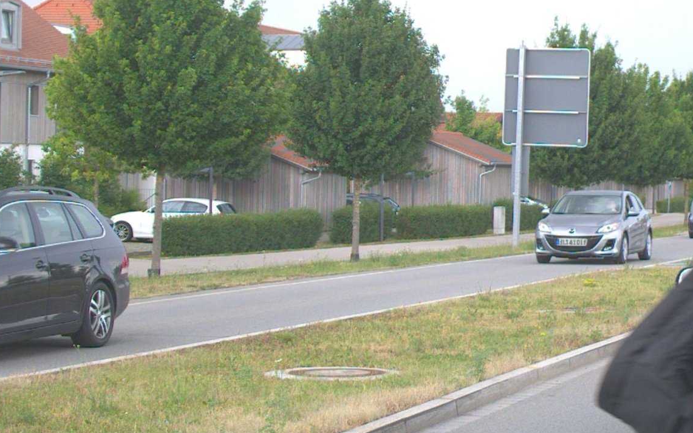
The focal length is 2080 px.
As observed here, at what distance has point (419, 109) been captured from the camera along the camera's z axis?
1952 inches

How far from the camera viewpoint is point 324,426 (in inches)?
453

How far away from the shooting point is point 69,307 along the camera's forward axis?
18169 mm

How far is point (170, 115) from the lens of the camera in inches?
1505

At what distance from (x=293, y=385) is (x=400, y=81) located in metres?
35.0

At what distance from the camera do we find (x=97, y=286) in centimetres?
1853

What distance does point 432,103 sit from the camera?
50367 millimetres

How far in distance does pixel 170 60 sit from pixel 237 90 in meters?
1.36

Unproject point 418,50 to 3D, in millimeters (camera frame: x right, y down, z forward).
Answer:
(1739, -3943, 49845)

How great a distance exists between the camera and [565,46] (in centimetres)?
7280

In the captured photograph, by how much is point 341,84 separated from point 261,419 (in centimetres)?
3762

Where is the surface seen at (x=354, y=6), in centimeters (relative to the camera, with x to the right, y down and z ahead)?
(19, -515, 5124)

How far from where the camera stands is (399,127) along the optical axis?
49333mm

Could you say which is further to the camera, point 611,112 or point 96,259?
point 611,112

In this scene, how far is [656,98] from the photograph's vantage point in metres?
71.9

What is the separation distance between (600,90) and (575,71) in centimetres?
94

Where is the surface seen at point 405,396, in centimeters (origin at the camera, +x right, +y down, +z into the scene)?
(38, 116, 1347)

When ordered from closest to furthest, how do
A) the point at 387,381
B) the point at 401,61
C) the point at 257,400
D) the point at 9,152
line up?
1. the point at 257,400
2. the point at 387,381
3. the point at 401,61
4. the point at 9,152

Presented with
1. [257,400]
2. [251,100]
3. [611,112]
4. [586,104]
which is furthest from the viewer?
[611,112]

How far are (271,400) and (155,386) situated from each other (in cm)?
121

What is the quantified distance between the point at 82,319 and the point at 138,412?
553cm

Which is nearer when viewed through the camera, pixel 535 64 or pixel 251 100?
pixel 251 100
